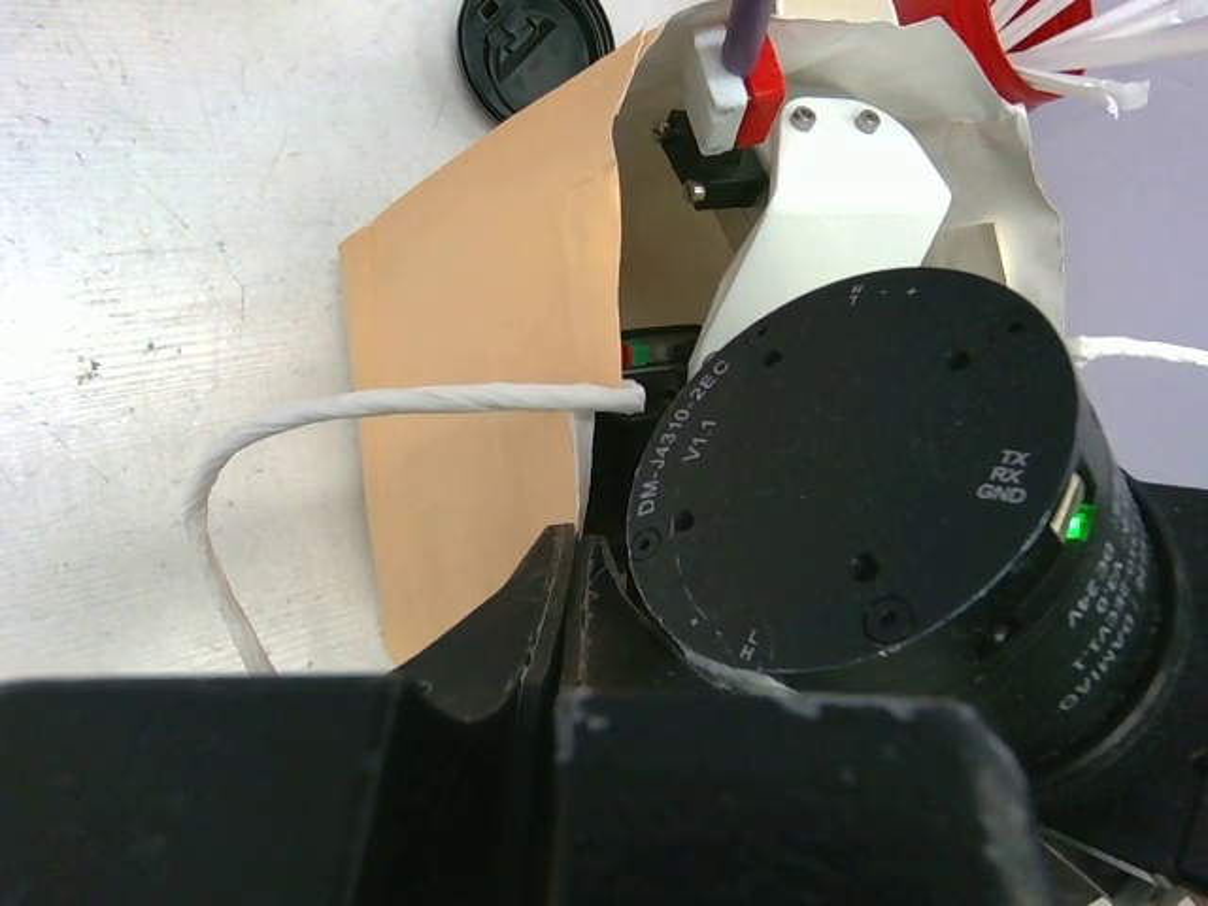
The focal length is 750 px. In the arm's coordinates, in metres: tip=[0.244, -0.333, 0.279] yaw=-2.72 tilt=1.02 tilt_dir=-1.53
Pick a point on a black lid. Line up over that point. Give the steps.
Black lid: pixel (521, 48)
Where the gripper would land: (575, 546)
Error right in the image ~ 0.093 m, after correcting for the viewing angle (in raw pixels, the point is left of the landing spot)
Error up in the image ~ 0.251 m
Image right, in the arm's axes = (cos(yaw), sin(yaw)) = (cos(-2.72), sin(-2.72)) = (-0.912, -0.409)
Image up, in the arm's axes = (-sin(yaw), cos(yaw)) = (0.409, -0.912)
Move = error right * image right + error up * image up = 0.093 * (-0.912, -0.409) + 0.251 * (0.409, -0.912) = (0.018, -0.267) m
Goal = tip + move = (0.244, -0.333) + (0.018, -0.267) = (0.262, -0.600) m
Distance to move = sqrt(0.018**2 + (-0.267)**2) = 0.268 m
Lined up to begin with (within 0.02 m)? 0.268 >= 0.02, so no
